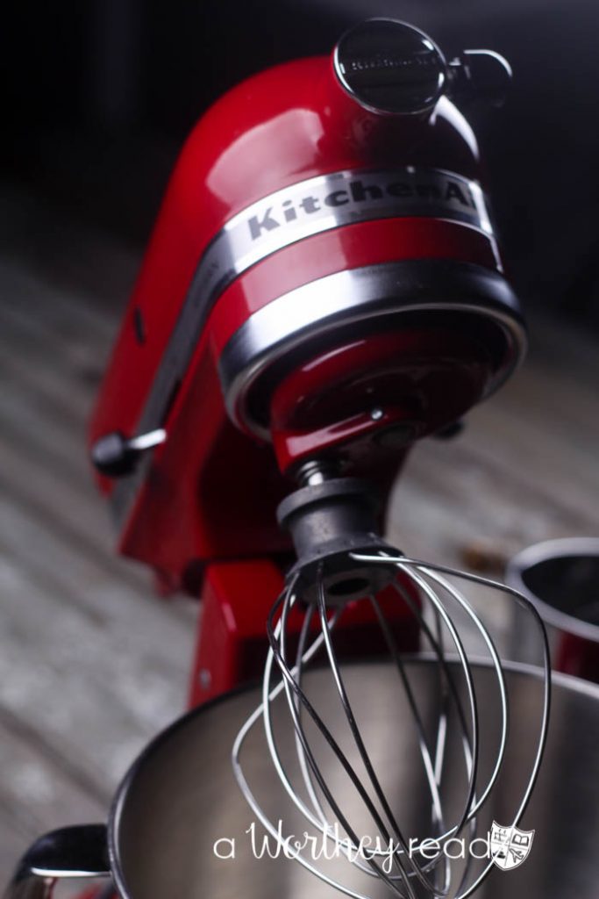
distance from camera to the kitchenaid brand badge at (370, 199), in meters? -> 0.692
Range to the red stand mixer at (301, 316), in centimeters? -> 67.7
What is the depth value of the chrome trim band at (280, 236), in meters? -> 0.700
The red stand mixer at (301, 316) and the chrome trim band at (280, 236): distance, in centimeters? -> 4.2
